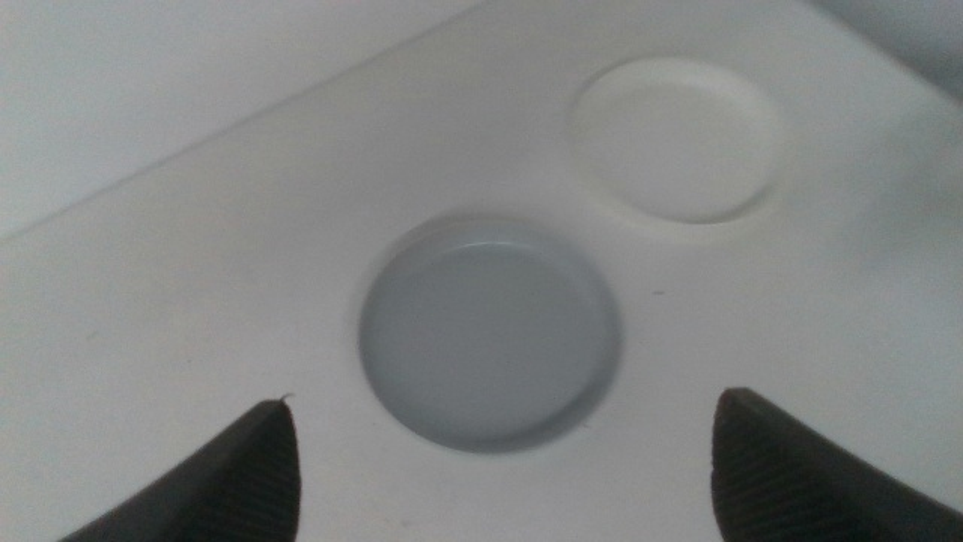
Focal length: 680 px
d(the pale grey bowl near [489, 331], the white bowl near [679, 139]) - 25.8 centimetres
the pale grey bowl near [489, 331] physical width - 19.0 centimetres
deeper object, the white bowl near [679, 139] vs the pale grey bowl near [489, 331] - the white bowl
